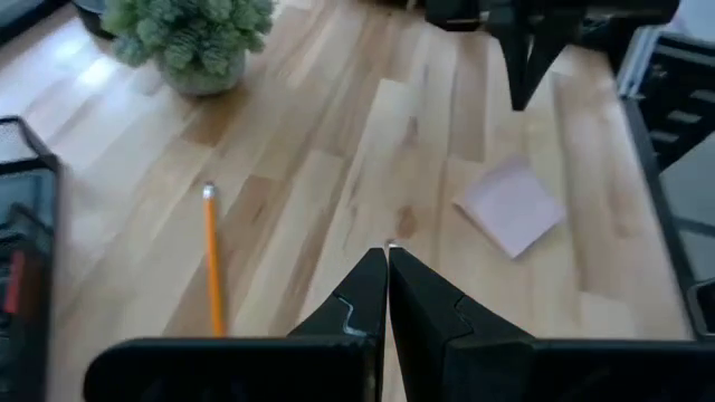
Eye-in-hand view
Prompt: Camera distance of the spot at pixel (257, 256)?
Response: 0.295 m.

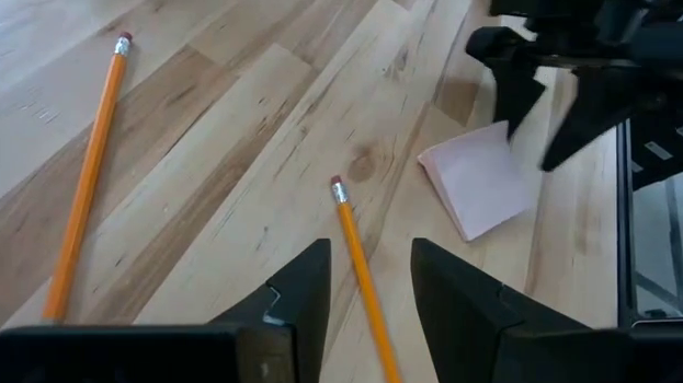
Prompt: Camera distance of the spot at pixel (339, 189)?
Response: 0.244 m.

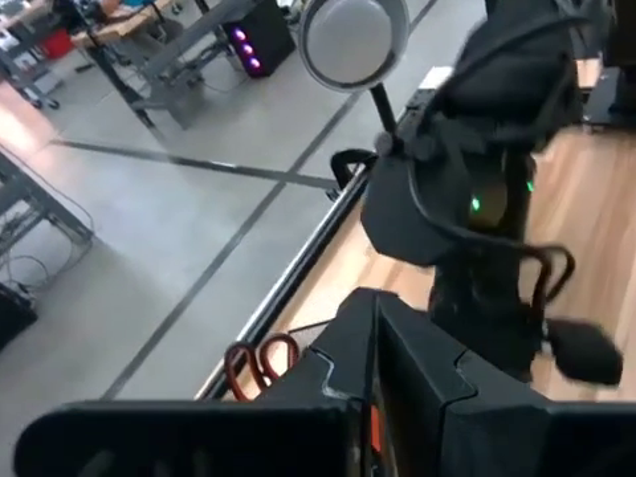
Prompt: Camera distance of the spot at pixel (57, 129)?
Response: 4.653 m.

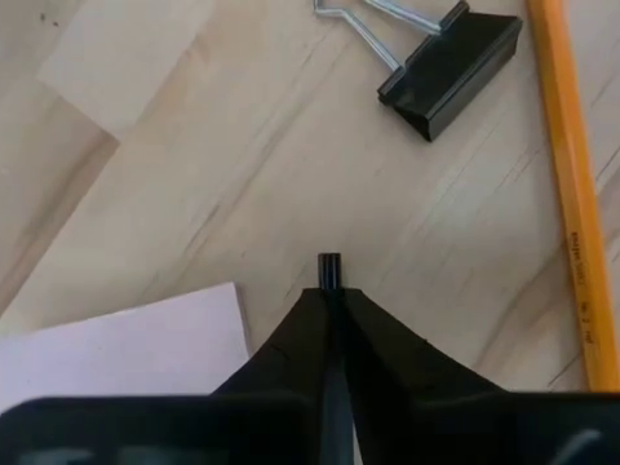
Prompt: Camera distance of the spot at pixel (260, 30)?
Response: 0.117 m.

